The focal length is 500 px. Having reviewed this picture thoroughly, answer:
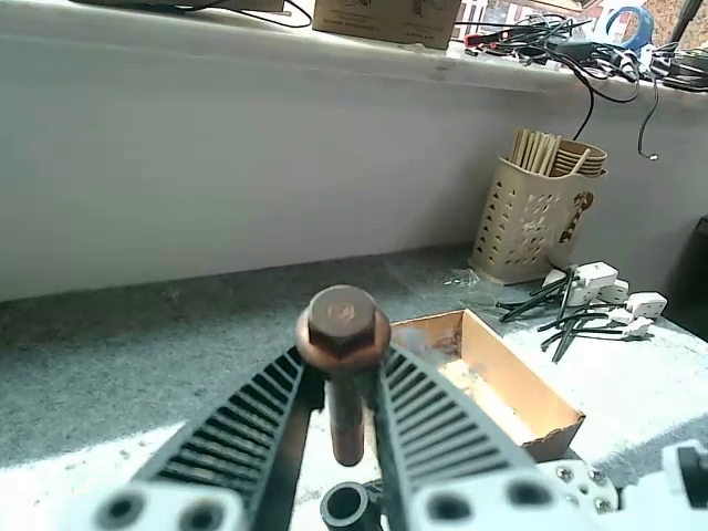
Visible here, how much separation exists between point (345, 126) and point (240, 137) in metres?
0.122

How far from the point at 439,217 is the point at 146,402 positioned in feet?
1.527

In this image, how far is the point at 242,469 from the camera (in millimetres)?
87

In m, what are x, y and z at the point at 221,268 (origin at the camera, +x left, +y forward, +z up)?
(0.154, 0.583, -0.005)

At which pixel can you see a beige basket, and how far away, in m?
[534,214], 0.622 m

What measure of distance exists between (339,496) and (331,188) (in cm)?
45.2

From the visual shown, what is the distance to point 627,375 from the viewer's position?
54.0 centimetres

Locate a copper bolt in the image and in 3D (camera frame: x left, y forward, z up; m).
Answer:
[345, 364], at (0.002, 0.113, -0.023)

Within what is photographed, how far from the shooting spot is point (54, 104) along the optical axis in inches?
16.42

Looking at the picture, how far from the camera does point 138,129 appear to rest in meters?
0.461

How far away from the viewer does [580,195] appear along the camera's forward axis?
2.073 feet

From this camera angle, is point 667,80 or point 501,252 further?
point 667,80

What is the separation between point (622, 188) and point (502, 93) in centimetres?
33.6

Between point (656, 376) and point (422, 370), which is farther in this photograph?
point (656, 376)

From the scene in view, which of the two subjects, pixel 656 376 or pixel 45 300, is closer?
pixel 45 300

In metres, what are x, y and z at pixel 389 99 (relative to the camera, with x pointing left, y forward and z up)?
(-0.042, 0.575, 0.190)

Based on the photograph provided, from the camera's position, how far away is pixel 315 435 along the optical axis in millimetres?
398

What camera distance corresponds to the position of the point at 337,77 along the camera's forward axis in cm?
52.9

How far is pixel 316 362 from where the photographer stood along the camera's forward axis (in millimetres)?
116
